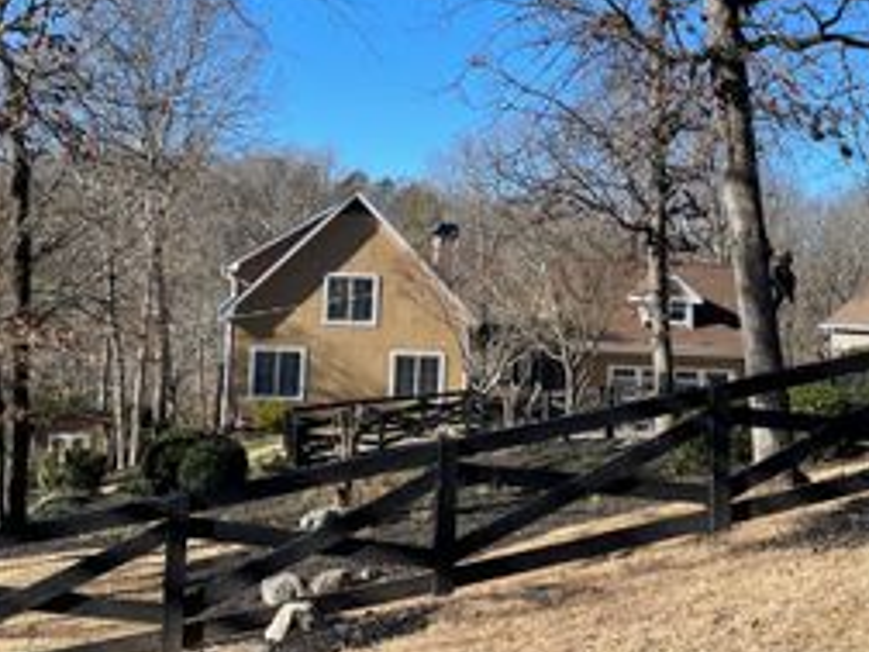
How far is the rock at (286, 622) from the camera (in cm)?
786.3
